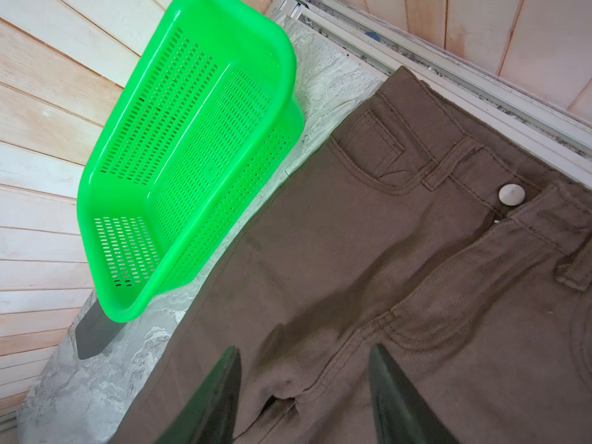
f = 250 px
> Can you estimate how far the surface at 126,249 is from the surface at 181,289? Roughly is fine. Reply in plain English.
Roughly 10 cm.
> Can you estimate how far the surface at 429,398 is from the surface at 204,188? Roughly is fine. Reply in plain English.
Roughly 36 cm.
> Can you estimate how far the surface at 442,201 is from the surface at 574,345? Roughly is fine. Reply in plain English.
Roughly 12 cm.
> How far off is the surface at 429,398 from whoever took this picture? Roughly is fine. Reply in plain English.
18 cm or so.
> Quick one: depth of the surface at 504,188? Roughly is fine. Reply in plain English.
The depth is 20 cm.
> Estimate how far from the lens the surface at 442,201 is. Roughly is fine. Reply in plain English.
It's roughly 21 cm from the lens.
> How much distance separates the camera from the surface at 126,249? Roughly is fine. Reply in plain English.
Depth: 39 cm.
